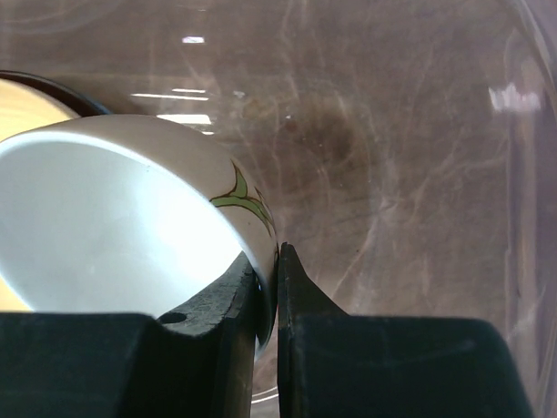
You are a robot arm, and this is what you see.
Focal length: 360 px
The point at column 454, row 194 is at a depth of 25.3cm.
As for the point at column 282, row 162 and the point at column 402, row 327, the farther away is the point at column 282, row 162.
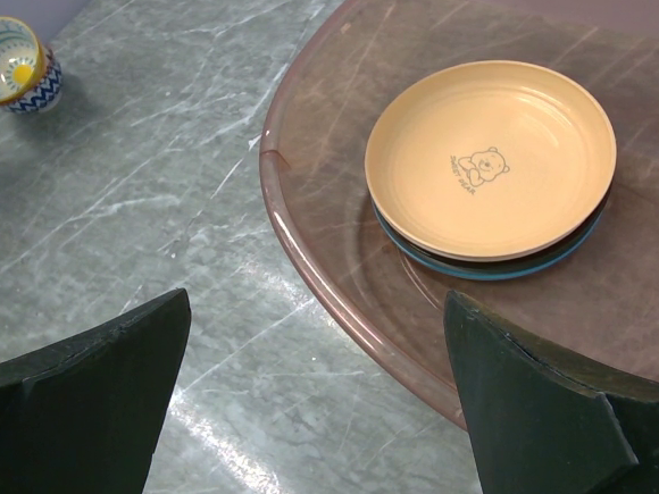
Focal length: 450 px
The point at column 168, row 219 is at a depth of 51.3cm.
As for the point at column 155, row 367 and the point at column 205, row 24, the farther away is the point at column 205, row 24.
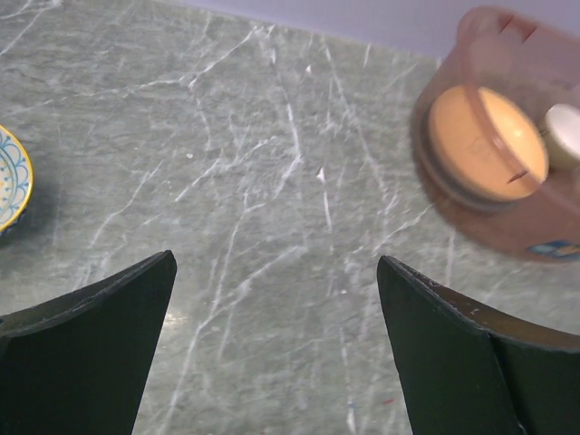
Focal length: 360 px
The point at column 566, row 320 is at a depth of 51.3cm.
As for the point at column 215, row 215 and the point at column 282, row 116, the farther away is the point at column 282, row 116.
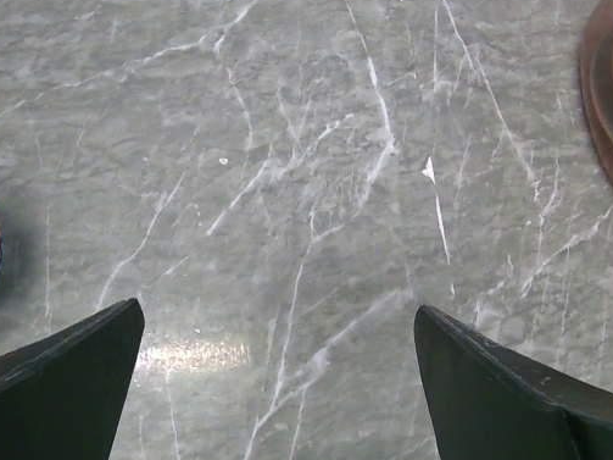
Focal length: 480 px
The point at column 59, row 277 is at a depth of 35.3cm.
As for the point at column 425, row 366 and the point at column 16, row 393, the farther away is the point at column 425, row 366.
